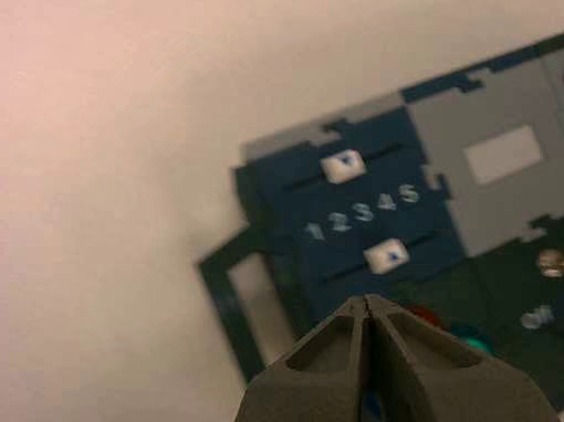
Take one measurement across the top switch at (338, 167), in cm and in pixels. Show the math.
Actual size ~ 2.1 cm
Edge pixels: (325, 173), (361, 159)
Size in the image = sqrt((361 - 325)**2 + (173 - 159)**2) = 39 px
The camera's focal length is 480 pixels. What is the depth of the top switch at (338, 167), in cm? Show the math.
Depth = focal length * actual size / size in the image = 480 * 2.1 / 39 = 25.8 cm
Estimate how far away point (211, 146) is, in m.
0.33
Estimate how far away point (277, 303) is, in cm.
27.1
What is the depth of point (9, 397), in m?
0.28
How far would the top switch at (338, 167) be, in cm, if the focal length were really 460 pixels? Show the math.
Depth = focal length * actual size / size in the image = 460 * 2.1 / 39 = 24.8 cm
